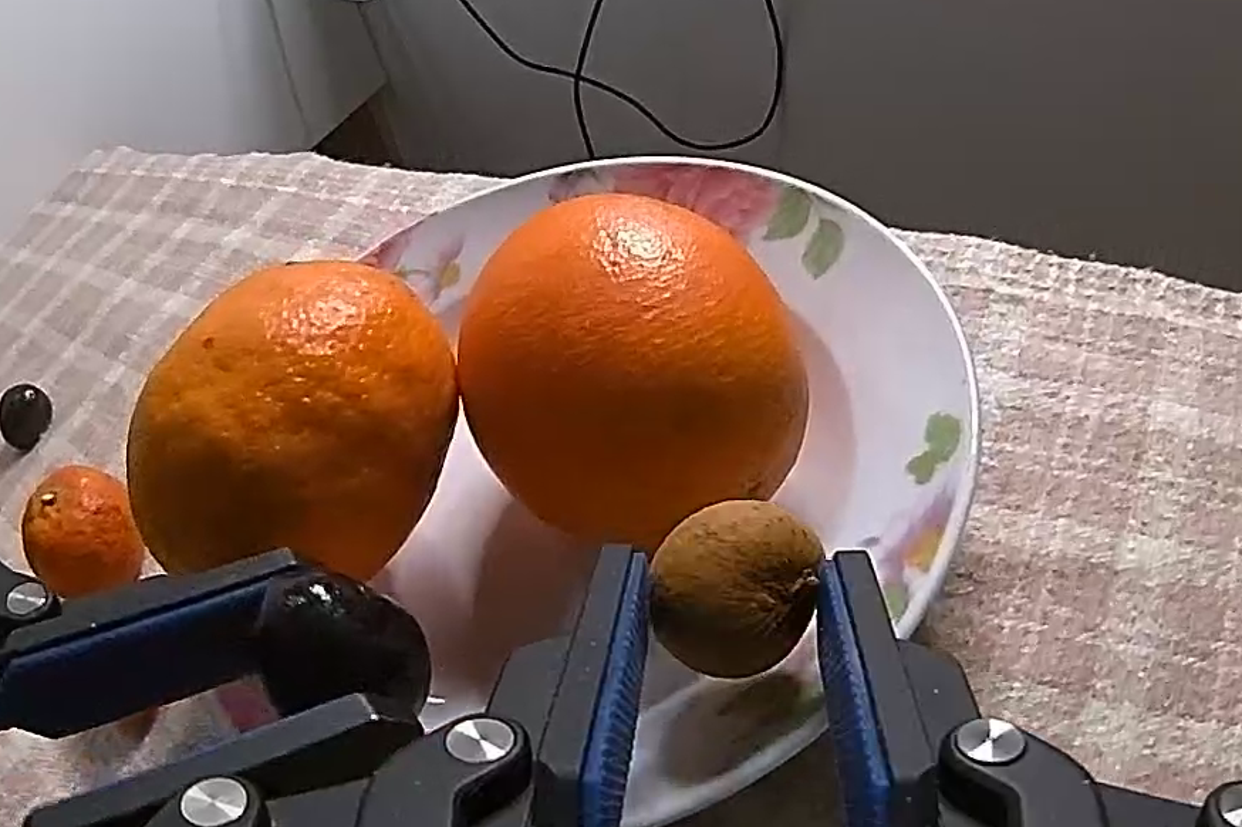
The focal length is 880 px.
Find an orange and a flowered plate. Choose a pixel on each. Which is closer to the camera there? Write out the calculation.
Orange: at (634, 388), depth ≈ 14.0 cm
Flowered plate: at (887, 465), depth ≈ 16.3 cm
Comparison: 14.0 < 16.3
Answer: orange
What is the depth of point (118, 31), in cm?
46.5
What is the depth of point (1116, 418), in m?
0.188
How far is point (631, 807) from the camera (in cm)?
11.7
